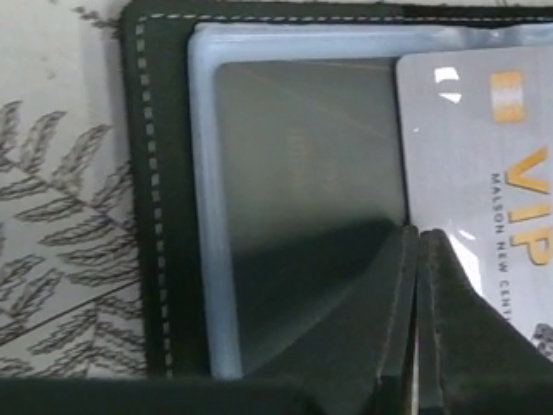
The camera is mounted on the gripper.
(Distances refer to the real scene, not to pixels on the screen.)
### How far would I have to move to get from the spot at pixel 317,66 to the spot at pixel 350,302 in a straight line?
2.2 inches

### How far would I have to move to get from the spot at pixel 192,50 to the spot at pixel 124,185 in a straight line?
1.1 inches

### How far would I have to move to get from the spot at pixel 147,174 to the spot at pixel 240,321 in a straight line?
1.2 inches

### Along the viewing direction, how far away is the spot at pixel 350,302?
4.1 inches

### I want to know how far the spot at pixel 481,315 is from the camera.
3.7 inches

